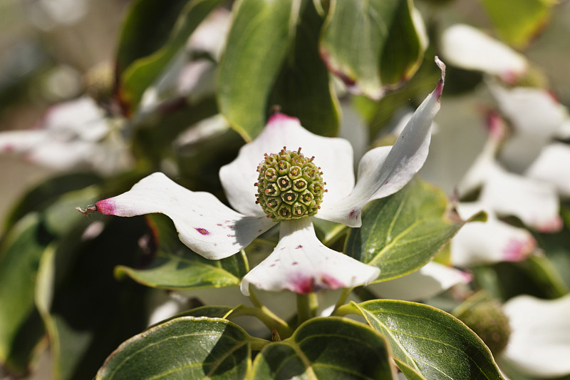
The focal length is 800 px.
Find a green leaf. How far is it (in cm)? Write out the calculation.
Pixel: (183, 352)
Endpoints: (106, 361), (250, 343)
Apparent size = √((250 - 106)² + (361 - 343)²) = 145 px
True size ≈ 2.0 cm
Depth = focal length × true size / apparent size = 800 × 2.0 / 145 = 11.0 cm
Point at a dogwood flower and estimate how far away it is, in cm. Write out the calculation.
Pixel: (286, 200)
Endpoints: (90, 209), (420, 166)
Apparent size = √((420 - 90)² + (209 - 166)²) = 333 px
True size ≈ 4.9 cm
Depth = focal length × true size / apparent size = 800 × 4.9 / 333 = 11.8 cm
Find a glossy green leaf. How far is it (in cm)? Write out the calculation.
Pixel: (403, 229)
Endpoints: (355, 258), (446, 204)
Apparent size = √((446 - 355)² + (258 - 204)²) = 106 px
True size ≈ 1.7 cm
Depth = focal length × true size / apparent size = 800 × 1.7 / 106 = 12.8 cm
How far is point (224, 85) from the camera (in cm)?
14.8
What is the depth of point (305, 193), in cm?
12.4
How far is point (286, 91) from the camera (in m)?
0.15
